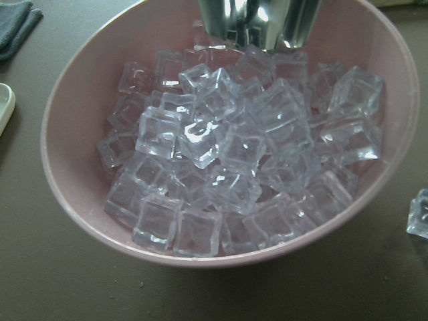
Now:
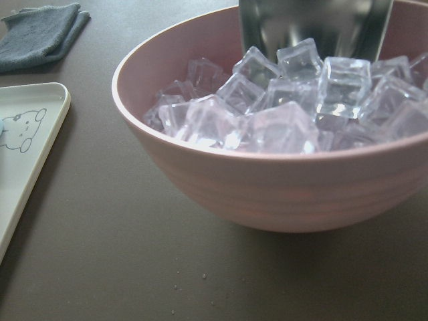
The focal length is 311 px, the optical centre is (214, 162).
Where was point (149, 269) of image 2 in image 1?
[86, 279]
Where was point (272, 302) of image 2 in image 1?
[208, 310]
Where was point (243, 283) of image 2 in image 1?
[180, 291]
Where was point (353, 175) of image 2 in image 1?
moved
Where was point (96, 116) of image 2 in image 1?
[42, 118]
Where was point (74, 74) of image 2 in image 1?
[22, 74]
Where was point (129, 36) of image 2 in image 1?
[81, 35]
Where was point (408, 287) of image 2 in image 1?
[341, 291]
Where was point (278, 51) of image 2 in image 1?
moved
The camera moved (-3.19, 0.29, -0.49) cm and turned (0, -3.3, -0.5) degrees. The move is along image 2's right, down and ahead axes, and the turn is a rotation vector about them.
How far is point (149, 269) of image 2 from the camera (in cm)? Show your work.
Match in image 1: (86, 279)
Lens distortion: small
Without the rotation = (86, 279) rotated by (0, 3.3, 0.5) degrees = (105, 275)
Parallax in x = 105 − 149 = -44 px
Pixels from centre = 105 − 214 = -109 px
Depth = (focal length × move right − pixels from centre × move ahead) / parallax = (311 × (-3.19) − (-109) × (-0.49)) / (-44) = (-992.09 − 53.41) / (-44) = -1045.5 / (-44) = 23.8 cm
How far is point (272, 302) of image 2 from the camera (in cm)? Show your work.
Match in image 1: (208, 310)
Lens distortion: small
Without the rotation = (208, 310) rotated by (0, 3.3, 0.5) degrees = (225, 310)
Parallax in x = 225 − 272 = -47 px
Pixels from centre = 225 − 214 = 11 px
Depth = (focal length × move right − pixels from centre × move ahead) / parallax = (311 × (-3.19) − 11 × (-0.49)) / (-47) = (-992.09 − (-5.39)) / (-47) = -986.7 / (-47) = 21.0 cm
